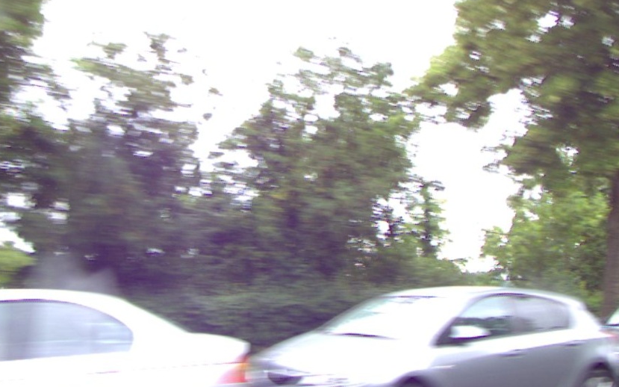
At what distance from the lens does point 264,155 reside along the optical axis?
55.1 ft

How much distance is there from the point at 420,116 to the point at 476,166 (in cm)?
177

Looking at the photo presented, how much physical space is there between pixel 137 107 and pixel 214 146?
4.47 metres

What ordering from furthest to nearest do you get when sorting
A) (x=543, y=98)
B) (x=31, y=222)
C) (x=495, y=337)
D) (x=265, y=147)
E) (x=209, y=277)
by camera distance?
(x=265, y=147) → (x=209, y=277) → (x=543, y=98) → (x=31, y=222) → (x=495, y=337)

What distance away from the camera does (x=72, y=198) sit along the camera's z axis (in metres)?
11.8

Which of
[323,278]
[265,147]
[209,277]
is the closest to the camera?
[209,277]

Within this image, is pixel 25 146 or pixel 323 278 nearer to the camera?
pixel 25 146

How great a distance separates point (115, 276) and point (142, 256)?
1259mm

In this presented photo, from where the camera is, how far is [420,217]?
2763 centimetres

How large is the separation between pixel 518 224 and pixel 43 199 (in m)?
13.3

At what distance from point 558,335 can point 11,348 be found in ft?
18.5

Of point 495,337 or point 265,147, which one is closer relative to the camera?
point 495,337

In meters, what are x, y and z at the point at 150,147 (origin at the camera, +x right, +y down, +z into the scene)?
(-2.89, -0.81, 13.18)

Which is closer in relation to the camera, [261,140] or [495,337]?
[495,337]

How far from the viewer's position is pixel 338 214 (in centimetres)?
1418

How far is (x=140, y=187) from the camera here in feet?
43.3

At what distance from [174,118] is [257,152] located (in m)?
5.37

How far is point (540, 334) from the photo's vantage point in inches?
313

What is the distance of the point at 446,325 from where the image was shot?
7.16 m

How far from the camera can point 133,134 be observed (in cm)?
1277

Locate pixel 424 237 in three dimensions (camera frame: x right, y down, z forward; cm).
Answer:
(405, 158, 2751)

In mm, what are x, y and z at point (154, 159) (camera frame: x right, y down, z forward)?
(-2721, -589, 12750)

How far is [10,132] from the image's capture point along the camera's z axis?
11.2 meters
